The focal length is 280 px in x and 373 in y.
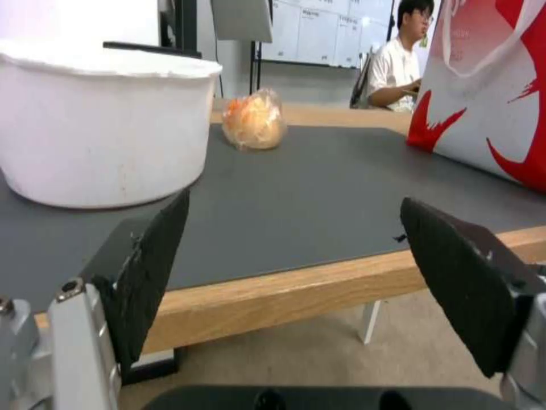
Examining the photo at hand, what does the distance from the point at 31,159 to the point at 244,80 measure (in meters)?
2.907

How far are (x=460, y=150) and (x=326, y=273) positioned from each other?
1.294 feet

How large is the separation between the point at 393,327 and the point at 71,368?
1529mm

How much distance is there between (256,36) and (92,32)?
4.288 feet

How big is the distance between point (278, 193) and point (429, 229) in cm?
21.3

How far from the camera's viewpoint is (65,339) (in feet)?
0.213

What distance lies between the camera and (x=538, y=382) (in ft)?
0.230

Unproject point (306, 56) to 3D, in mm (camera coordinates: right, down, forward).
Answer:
(367, -1201, 2913)

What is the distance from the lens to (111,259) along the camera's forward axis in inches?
3.33

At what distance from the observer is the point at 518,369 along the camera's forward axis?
7.4 cm

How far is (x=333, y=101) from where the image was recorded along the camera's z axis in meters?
3.381

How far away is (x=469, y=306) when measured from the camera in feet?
0.294

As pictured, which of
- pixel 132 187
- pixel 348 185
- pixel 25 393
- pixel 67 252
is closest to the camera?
pixel 25 393

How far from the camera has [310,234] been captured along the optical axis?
0.833ft

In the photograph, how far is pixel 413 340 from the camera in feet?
4.365

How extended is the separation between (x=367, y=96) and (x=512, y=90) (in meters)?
1.853

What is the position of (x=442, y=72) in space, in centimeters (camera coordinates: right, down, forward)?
(28.6, -17.0, 45.9)

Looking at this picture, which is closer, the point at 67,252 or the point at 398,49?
the point at 67,252

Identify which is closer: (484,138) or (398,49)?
(484,138)

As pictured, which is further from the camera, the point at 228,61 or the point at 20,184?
the point at 228,61

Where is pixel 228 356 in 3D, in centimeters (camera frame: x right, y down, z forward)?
(-18.1, 47.0, 115.5)

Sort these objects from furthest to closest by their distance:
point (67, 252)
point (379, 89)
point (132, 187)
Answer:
1. point (379, 89)
2. point (132, 187)
3. point (67, 252)

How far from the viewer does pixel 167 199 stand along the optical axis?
0.283 metres
